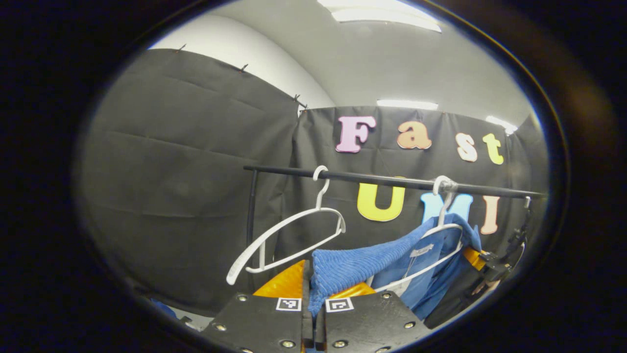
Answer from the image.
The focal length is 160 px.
Point 286,67 sits 1.55 m from the camera.
The distance from point 396,99 to point 373,87 is 0.53 m.
Checking point 373,87 against point 269,107, the one with less depth is point 269,107.
In this photo, of point 377,90 and point 253,231, the more distant one is point 377,90.
Taking point 282,140 as the reference, point 396,99 is farther away by 1.13 m.
In the real scene, point 286,67 and point 269,107 are separated by 1.15 m, point to point.
